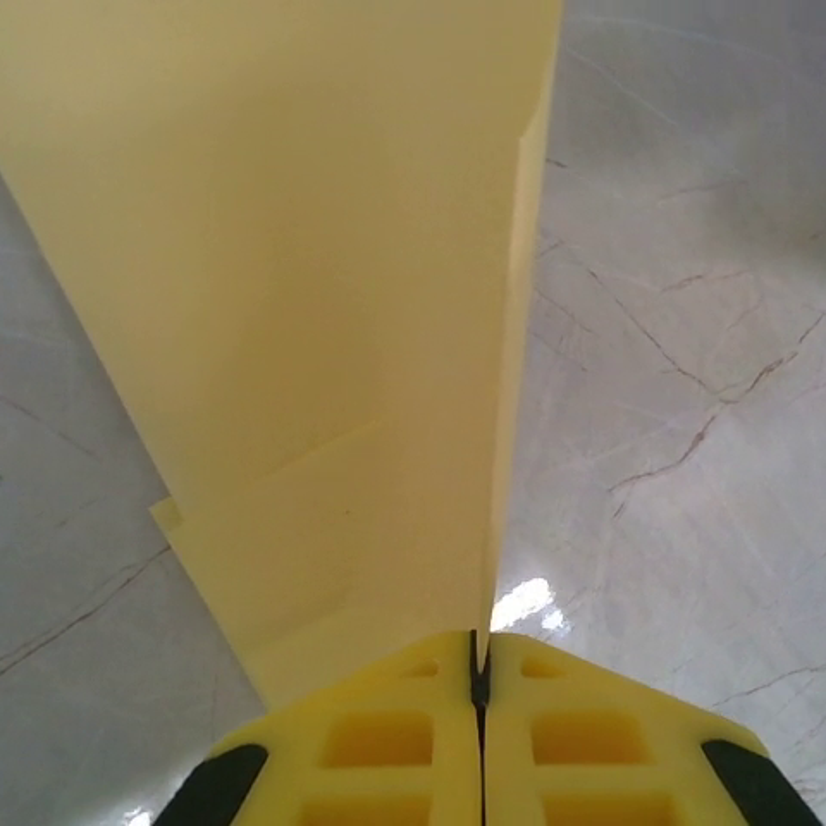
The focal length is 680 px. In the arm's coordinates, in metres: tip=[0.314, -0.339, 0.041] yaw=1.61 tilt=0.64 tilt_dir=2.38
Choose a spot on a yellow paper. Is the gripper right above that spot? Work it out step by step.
Yellow paper: at (276, 197)
Where the gripper would land: (422, 627)
Offset right in the picture ≈ -0.023 m
Offset up in the picture ≈ 0.066 m
Picture right, in the arm's axes = (cos(yaw), sin(yaw)) = (cos(1.61), sin(1.61)) = (-0.039, 0.999)
Picture up, in the arm's axes = (-sin(yaw), cos(yaw)) = (-0.999, -0.039)
Move = offset right × picture right + offset up × picture up = -0.023 × (-0.039, 0.999) + 0.066 × (-0.999, -0.039) = (-0.065, -0.026) m
New position = tip + move = (0.314, -0.339) + (-0.065, -0.026) = (0.249, -0.365) m
Distance to move = √((-0.065)² + (-0.026)²) = 0.070 m
Lined up (within 0.02 m)? 0.070 ≥ 0.02, so no
